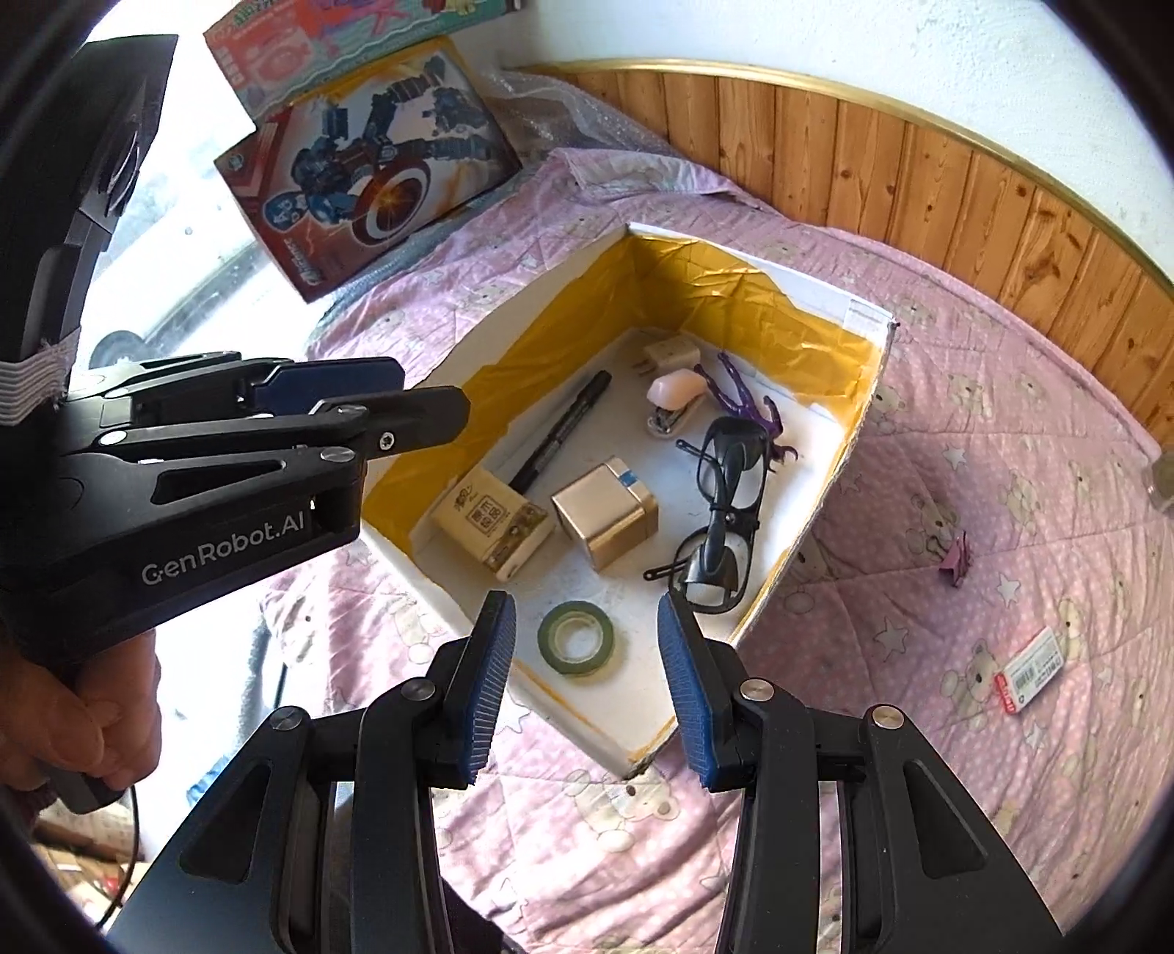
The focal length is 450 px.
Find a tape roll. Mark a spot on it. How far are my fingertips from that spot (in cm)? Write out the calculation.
Where the fingertips would meet: pixel (585, 611), depth ≈ 12.9 cm
Tape roll: pixel (577, 634), depth ≈ 27.8 cm
Forward = object depth − fingertip depth = 27.8 − 12.9 = 14.9 cm
Right of the fingertips ≈ -0.4 cm
Down from the fingertips ≈ 5.8 cm
Total distance = √(forward² + right² + down²) = √(14.9² + (-0.4)² + 5.8²) = 16.0 cm
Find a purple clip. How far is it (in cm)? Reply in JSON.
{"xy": [743, 409], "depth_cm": 33.9}
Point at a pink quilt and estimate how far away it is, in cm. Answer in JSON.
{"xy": [963, 405], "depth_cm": 32.2}
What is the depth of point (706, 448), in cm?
32.8
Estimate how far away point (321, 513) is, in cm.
7.2
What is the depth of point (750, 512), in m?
0.296
